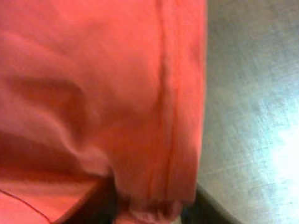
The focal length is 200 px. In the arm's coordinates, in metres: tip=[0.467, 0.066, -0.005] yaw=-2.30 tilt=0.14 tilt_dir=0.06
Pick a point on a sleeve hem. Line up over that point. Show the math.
Sleeve hem: at (167, 125)
Where the gripper would land: (145, 185)
Offset right in the picture ≈ 0.008 m
Offset up in the picture ≈ 0.031 m
Picture right, in the arm's axes = (cos(yaw), sin(yaw)) = (cos(-2.30), sin(-2.30)) = (-0.666, -0.746)
Picture up, in the arm's axes = (-sin(yaw), cos(yaw)) = (0.746, -0.666)
Move = offset right × picture right + offset up × picture up = 0.008 × (-0.666, -0.746) + 0.031 × (0.746, -0.666) = (0.018, -0.027) m
New position = tip + move = (0.467, 0.066) + (0.018, -0.027) = (0.485, 0.039) m
Length of the move = √(0.018² + (-0.027)²) = 0.032 m
Lined up before moving (within 0.02 m)? 0.032 ≥ 0.02, so no
